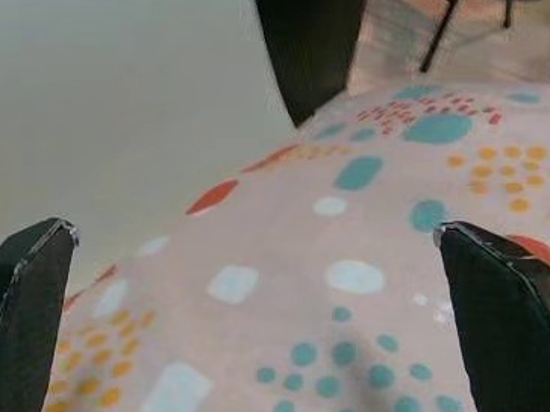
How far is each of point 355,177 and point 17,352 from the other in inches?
8.02

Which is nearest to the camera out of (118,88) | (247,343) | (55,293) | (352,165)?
(55,293)

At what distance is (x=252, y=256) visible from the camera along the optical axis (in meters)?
0.223

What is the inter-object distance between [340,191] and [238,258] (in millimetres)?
60

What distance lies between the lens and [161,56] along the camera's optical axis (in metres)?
0.349

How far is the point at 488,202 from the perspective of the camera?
0.234 metres

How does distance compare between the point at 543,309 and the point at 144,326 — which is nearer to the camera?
the point at 543,309

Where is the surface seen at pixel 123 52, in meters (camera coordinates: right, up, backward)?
(-0.083, 0.084, -0.328)

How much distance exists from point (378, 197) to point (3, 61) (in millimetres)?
179

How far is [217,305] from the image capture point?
0.654 feet

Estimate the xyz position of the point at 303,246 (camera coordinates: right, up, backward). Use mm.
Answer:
(10, -14, -221)

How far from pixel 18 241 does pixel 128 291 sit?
139 mm

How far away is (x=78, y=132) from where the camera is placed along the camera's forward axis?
32.0 centimetres

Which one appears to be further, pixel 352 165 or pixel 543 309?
pixel 352 165

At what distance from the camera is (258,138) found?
43.6cm

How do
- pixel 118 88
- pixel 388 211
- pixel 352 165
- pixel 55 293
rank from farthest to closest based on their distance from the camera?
pixel 118 88
pixel 352 165
pixel 388 211
pixel 55 293

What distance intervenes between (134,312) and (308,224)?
0.072 meters

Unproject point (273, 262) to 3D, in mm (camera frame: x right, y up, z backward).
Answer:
(-1, -19, -215)

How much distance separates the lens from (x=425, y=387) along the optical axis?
0.533 ft

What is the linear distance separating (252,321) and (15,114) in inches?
6.75

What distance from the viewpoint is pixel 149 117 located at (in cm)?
35.8

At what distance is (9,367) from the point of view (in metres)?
0.078
